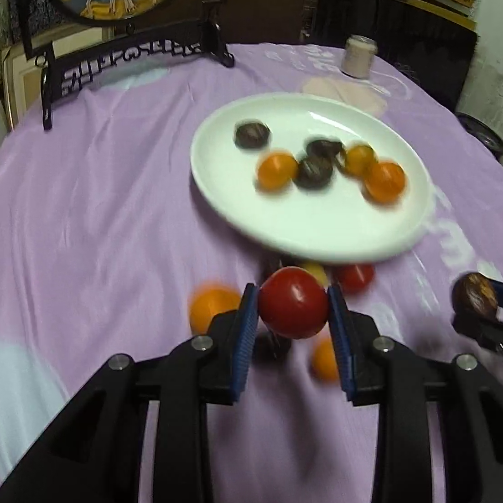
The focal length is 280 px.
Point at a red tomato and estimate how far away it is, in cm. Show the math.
Location: (292, 301)
Edge pixels: (267, 326), (318, 283)
Size in pixels = √((318 − 267)² + (326 − 283)²) = 67 px
Real size ≈ 2.8 cm
Distance from the camera = focal length × real size / size in pixels = 280 × 2.8 / 67 = 11.7 cm
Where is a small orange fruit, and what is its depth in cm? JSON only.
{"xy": [211, 299], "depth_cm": 16.6}
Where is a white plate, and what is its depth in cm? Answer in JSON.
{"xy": [330, 225], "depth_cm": 25.5}
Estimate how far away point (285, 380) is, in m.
0.167
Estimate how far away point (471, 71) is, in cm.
125.2
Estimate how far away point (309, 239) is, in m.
0.240
